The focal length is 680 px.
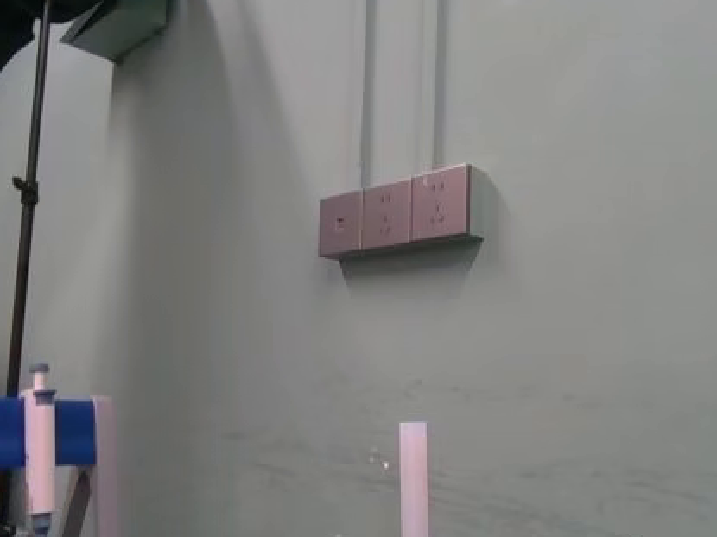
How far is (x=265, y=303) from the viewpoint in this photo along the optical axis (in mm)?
1127

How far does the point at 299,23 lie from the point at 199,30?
0.32m

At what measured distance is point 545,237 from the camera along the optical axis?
30.66 inches

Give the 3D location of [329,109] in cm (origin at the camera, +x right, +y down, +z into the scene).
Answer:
(-4.5, -24.3, 108.2)

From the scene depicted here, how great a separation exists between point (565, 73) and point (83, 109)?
1345mm

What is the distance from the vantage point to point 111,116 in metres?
1.64

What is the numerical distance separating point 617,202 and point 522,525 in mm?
370

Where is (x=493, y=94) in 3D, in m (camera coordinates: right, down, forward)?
(0.168, -0.215, 0.864)

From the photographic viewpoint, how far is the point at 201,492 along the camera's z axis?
118.1cm

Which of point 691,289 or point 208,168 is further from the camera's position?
point 208,168

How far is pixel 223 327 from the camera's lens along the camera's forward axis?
120.3cm

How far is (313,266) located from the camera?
3.460 feet

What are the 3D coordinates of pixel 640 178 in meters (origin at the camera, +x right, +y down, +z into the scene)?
(0.293, -0.093, 0.711)

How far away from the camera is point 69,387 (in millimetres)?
1620

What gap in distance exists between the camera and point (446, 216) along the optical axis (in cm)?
84.1

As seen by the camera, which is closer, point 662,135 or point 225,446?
point 662,135

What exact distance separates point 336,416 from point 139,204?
0.76 m

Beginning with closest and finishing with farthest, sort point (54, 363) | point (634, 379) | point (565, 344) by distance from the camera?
point (634, 379), point (565, 344), point (54, 363)

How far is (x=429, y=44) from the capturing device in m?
0.95

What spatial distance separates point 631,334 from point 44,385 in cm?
59.0

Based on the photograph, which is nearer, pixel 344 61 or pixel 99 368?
pixel 344 61

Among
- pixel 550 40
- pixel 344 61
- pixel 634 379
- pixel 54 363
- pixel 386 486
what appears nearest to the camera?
pixel 634 379

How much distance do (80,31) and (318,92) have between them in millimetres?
768
